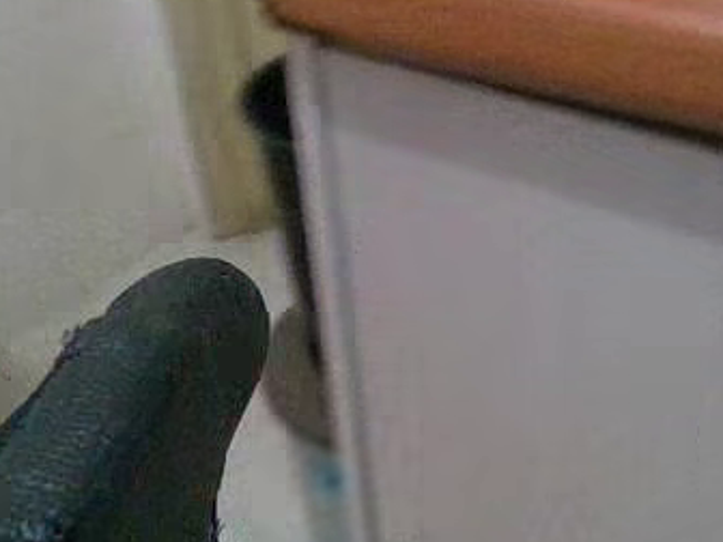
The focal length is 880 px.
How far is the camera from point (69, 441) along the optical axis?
2.64 inches

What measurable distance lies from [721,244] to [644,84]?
0.07 m

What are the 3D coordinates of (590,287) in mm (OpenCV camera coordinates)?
(101, 7, 379)

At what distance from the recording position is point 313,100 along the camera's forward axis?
0.42m

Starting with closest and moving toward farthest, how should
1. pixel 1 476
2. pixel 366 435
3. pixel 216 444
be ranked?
1. pixel 1 476
2. pixel 216 444
3. pixel 366 435

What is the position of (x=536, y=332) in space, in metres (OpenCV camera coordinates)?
(0.085, 0.030, 0.420)

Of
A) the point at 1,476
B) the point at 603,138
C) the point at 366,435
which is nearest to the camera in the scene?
the point at 1,476

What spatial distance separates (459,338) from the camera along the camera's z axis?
0.46m

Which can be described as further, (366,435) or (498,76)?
(366,435)

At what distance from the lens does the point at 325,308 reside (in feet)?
1.72

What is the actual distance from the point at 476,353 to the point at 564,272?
3.64 inches

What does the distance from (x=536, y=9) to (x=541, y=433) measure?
0.24 meters

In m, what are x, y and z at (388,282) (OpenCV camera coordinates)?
(0.015, 0.007, 0.471)

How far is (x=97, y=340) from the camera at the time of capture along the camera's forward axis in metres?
0.08

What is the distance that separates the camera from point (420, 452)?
551 mm

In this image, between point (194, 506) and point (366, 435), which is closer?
point (194, 506)

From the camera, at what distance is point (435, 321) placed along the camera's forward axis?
0.47m

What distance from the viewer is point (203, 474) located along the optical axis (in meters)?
0.09

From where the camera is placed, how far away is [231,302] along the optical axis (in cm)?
9.6

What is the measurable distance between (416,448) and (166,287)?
1.568ft

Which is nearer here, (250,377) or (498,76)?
(250,377)

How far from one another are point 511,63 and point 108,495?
289 mm

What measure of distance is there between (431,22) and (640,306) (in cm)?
14.8
